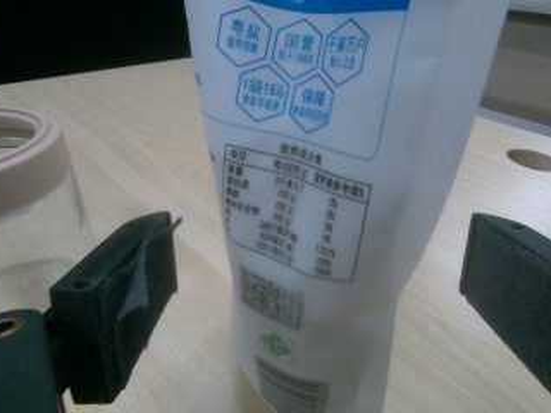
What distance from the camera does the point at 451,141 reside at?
0.07 meters

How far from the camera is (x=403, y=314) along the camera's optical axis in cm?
19.4

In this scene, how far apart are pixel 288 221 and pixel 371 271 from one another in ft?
0.08

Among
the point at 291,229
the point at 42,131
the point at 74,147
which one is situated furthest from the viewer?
the point at 74,147

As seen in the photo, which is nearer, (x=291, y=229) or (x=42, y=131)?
(x=291, y=229)

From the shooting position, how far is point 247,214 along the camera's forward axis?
98 mm

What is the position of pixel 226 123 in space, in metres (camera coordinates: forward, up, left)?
(0.094, 0.021, 0.012)

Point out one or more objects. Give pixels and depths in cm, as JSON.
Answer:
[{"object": "pouch", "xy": [324, 172], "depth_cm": 8.5}]

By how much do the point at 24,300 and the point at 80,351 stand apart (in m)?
0.11

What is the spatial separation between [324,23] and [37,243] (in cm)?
13.5

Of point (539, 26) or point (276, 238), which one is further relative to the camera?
point (539, 26)

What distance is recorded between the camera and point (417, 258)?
92mm

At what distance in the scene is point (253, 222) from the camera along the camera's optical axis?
0.321 ft

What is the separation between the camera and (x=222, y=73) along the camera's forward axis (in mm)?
90

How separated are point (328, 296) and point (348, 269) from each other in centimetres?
1.0

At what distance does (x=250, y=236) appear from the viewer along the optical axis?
99mm

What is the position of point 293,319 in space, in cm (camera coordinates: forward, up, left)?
(10.2, -3.1, -0.5)

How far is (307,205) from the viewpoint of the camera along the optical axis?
0.293 ft
